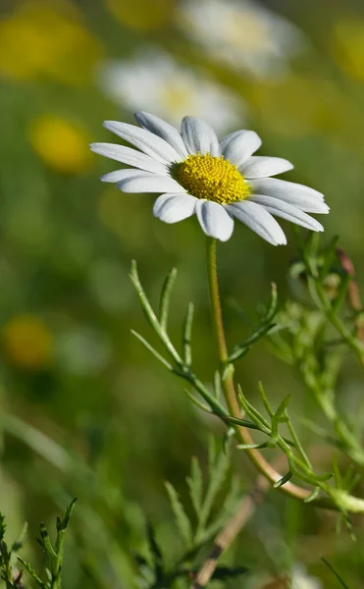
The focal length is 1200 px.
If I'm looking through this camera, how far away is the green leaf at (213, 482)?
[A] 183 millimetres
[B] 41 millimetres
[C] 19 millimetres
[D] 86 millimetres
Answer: A
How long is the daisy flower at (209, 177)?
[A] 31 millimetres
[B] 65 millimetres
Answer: A
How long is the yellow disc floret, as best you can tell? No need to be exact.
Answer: 10 millimetres
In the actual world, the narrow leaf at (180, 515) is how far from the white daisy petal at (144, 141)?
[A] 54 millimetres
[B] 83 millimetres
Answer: A
